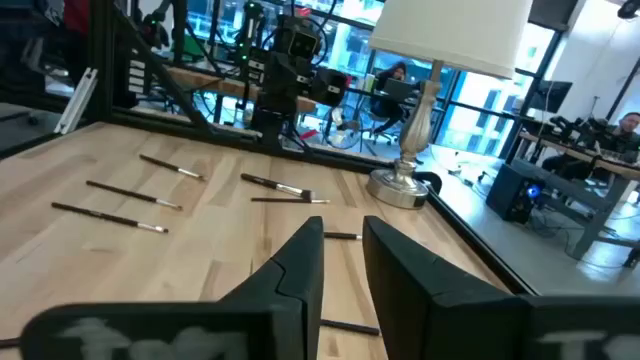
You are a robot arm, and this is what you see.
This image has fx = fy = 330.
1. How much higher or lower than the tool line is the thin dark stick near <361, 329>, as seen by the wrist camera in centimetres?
19.6 down
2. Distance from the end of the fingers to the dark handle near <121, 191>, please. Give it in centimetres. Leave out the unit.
44.3
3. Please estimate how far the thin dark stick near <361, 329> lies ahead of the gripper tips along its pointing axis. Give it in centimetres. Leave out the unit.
14.9
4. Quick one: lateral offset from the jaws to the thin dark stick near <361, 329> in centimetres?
3.2 right
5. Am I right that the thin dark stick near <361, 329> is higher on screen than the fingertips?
no
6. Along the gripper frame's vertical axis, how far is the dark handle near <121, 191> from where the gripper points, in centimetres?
12.1 down
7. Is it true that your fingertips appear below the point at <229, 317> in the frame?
no
